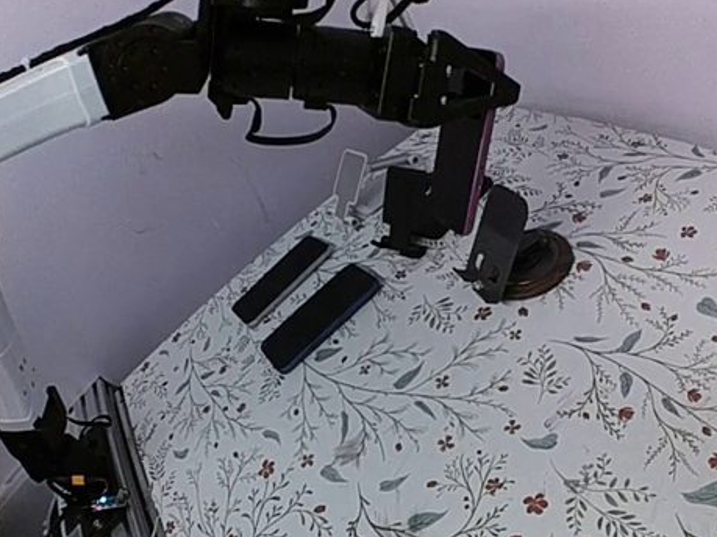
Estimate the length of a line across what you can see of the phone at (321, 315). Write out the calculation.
True size: about 14.7 cm
Edge pixels: (271, 361), (369, 272)
Size in pixels = sqrt((369 - 271)^2 + (361 - 272)^2) = 132 px
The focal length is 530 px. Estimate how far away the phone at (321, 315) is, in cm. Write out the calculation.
Distance from the camera = focal length * true size / size in pixels = 530 * 14.7 / 132 = 59.0 cm
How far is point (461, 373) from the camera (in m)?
0.458
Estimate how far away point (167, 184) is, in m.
0.693
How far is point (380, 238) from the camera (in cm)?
64.8
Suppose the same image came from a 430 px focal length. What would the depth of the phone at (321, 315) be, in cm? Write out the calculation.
Distance from the camera = focal length * true size / size in pixels = 430 * 14.7 / 132 = 47.9 cm
